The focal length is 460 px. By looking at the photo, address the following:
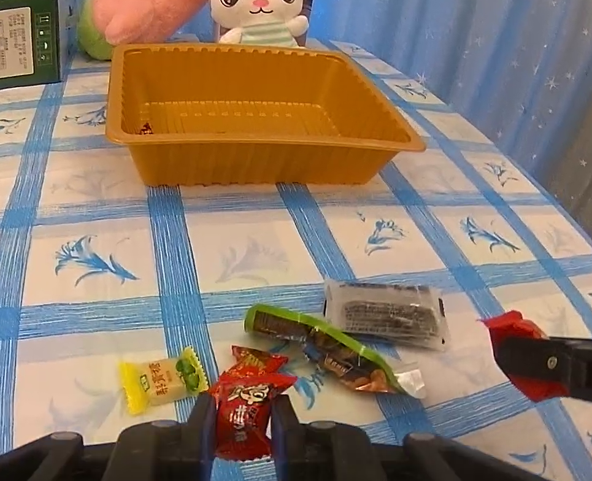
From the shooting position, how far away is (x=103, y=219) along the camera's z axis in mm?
334

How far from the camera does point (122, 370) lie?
0.231 meters

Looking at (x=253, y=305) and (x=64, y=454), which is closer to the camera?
(x=64, y=454)

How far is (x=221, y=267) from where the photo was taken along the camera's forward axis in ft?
1.052

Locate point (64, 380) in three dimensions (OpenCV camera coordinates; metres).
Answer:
(-0.130, 0.077, 0.225)

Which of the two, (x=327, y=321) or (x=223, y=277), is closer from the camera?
(x=327, y=321)

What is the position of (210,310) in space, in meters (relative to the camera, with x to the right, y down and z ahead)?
(-0.055, 0.044, 0.289)

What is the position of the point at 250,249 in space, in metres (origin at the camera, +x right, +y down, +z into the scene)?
(-0.034, 0.006, 0.341)

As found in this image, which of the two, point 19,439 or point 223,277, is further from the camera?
point 223,277

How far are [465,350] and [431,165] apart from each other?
262 millimetres

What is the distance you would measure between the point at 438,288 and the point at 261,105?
0.301m

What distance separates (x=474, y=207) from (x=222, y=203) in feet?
0.860

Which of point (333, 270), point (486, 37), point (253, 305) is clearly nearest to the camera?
point (253, 305)

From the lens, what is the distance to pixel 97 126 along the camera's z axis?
437 mm

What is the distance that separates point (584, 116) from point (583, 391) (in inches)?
48.03

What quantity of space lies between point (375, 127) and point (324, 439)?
1.314 ft

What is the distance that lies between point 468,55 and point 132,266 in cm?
86.2

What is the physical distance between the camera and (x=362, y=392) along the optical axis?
0.262 m

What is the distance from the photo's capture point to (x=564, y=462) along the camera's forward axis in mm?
243

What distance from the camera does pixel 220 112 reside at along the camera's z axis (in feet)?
1.622

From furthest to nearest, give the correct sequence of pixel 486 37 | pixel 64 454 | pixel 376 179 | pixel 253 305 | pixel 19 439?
pixel 486 37 > pixel 376 179 > pixel 253 305 > pixel 19 439 > pixel 64 454

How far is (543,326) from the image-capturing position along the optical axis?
0.340m

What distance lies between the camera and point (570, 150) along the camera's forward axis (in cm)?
113.0
